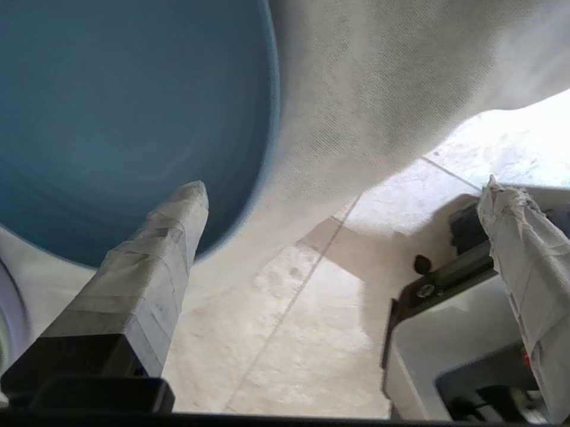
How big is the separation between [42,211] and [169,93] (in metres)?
0.104

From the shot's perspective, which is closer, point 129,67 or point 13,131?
point 129,67

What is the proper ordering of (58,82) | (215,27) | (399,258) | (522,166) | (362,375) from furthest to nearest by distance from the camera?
(362,375), (399,258), (522,166), (58,82), (215,27)

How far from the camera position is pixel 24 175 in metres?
0.200

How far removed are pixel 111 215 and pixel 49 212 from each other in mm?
33

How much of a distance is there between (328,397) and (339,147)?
94.0cm

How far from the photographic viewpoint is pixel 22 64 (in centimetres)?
17.0

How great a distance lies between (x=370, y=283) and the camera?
0.747 m

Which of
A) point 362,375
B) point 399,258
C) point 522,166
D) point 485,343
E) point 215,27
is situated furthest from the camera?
point 362,375

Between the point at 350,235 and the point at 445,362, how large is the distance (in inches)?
11.73

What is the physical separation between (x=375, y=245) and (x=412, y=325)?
0.259 m

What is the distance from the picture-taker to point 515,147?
0.545 metres

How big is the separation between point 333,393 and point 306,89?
0.943 meters

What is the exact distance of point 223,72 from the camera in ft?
0.461

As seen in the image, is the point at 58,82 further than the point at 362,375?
No

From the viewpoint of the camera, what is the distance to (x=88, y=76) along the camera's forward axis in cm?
16.3

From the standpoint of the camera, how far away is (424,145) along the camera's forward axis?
153 mm

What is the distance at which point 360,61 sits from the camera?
0.424 feet

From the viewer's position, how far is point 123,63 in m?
0.155

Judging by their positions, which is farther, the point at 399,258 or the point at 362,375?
the point at 362,375

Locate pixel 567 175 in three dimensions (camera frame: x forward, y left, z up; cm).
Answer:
(53.6, -42.3, 5.7)

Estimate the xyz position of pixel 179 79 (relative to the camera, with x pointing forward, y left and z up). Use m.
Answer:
(0.151, 0.040, 0.051)

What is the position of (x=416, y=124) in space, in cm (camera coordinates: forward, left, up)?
(14.5, -5.1, 3.4)
